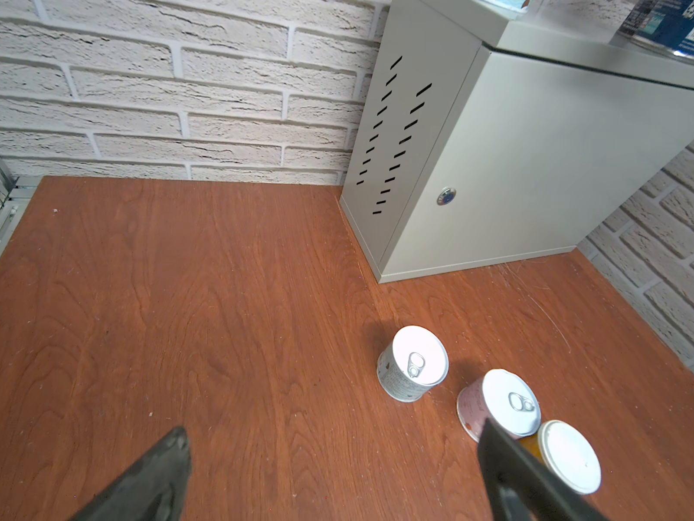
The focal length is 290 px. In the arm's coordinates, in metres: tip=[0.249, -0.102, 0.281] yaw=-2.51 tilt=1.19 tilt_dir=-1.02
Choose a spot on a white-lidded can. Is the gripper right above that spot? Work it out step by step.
White-lidded can: at (413, 364)
Going straight down, the gripper lands at: (279, 512)
Offset right in the image ≈ 0.147 m
Offset up in the image ≈ 0.133 m
Image right, in the arm's axes = (cos(yaw), sin(yaw)) = (cos(-2.51), sin(-2.51)) = (-0.807, -0.590)
Image up, in the arm's axes = (-sin(yaw), cos(yaw)) = (0.590, -0.807)
Move = offset right · image right + offset up · image up = 0.147 · (-0.807, -0.590) + 0.133 · (0.590, -0.807) = (-0.040, -0.194) m
Target = tip + move = (0.249, -0.102) + (-0.040, -0.194) = (0.209, -0.296) m
Distance to move = √((-0.040)² + (-0.194)²) = 0.198 m
Lined up (within 0.02 m)? 0.198 ≥ 0.02, so no
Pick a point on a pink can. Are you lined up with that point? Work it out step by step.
Pink can: at (497, 397)
Going straight down, the gripper lands at: (279, 512)
Offset right in the image ≈ 0.252 m
Offset up in the image ≈ 0.102 m
Image right, in the arm's axes = (cos(yaw), sin(yaw)) = (cos(-2.51), sin(-2.51)) = (-0.807, -0.590)
Image up, in the arm's axes = (-sin(yaw), cos(yaw)) = (0.590, -0.807)
Move = offset right · image right + offset up · image up = 0.252 · (-0.807, -0.590) + 0.102 · (0.590, -0.807) = (-0.143, -0.231) m
Target = tip + move = (0.249, -0.102) + (-0.143, -0.231) = (0.106, -0.333) m
Distance to move = √((-0.143)² + (-0.231)²) = 0.272 m
Lined up (within 0.02 m)? 0.272 ≥ 0.02, so no
